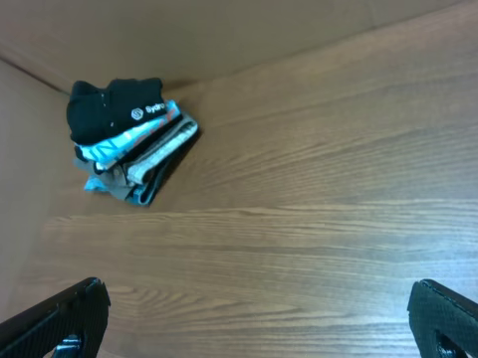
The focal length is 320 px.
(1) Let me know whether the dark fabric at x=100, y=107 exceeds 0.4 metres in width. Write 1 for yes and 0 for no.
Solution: 0
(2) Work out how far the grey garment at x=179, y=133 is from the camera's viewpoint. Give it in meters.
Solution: 0.731
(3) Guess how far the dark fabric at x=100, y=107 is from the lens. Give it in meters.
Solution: 0.660
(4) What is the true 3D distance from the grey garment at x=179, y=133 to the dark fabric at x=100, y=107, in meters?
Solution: 0.169
